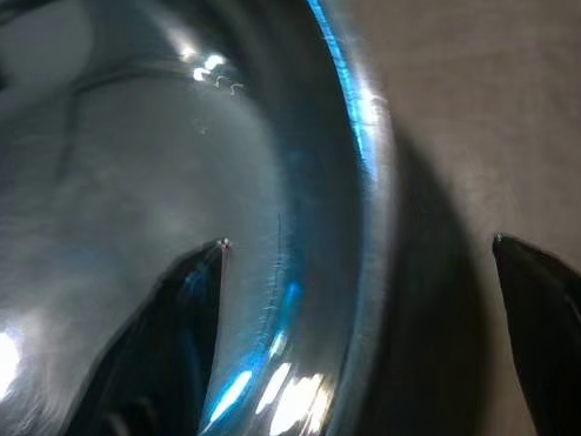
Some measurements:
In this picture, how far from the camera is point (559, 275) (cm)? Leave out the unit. 8.3
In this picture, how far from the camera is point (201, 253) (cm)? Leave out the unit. 10.0
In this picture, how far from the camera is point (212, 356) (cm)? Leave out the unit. 9.7
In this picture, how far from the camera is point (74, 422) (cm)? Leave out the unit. 6.9
